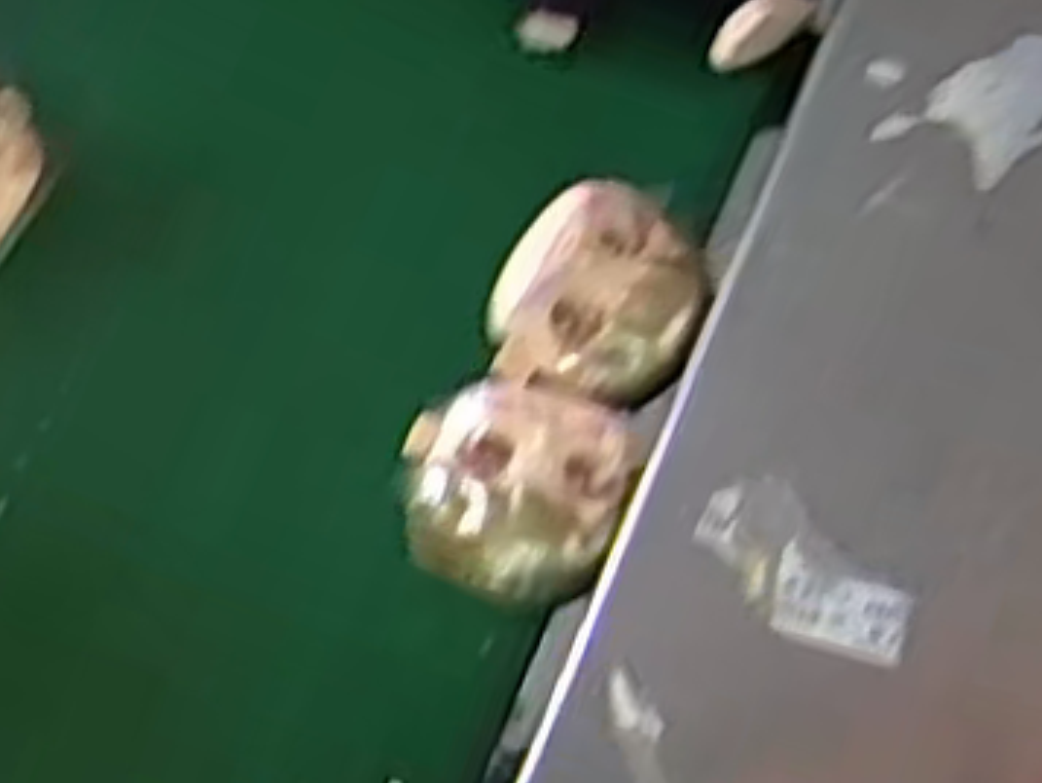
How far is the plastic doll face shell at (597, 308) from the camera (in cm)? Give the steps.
Opposite edges: (608, 179), (610, 408)
Actual size ≈ 5.0 cm
Size in the image = √((610 − 608)² + (408 − 179)²) = 229 px
Focal length ≈ 1770 px
Distance = focal length × actual size ÷ size in the image = 1770 × 5.0 ÷ 229 = 38.6 cm
